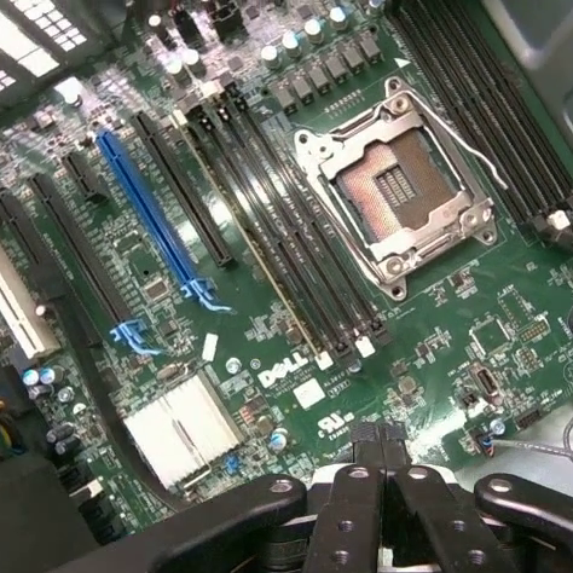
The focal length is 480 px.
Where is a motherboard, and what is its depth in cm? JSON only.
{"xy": [256, 235], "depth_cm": 24.6}
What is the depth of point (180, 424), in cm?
23.6
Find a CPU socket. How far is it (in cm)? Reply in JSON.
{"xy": [399, 192], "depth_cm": 24.9}
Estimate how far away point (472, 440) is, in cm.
24.8
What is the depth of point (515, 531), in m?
0.096
